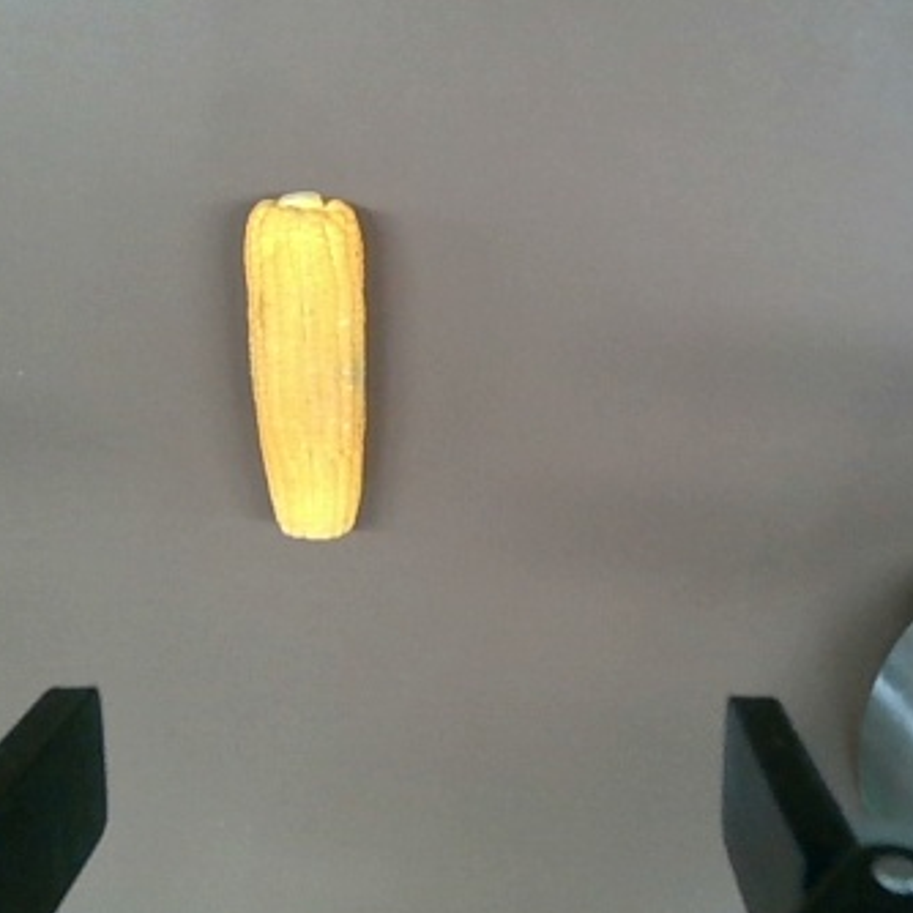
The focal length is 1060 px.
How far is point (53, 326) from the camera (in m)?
0.485
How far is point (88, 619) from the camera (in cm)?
51.7
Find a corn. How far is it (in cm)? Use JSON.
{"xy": [302, 236], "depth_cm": 44.2}
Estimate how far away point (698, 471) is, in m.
0.515
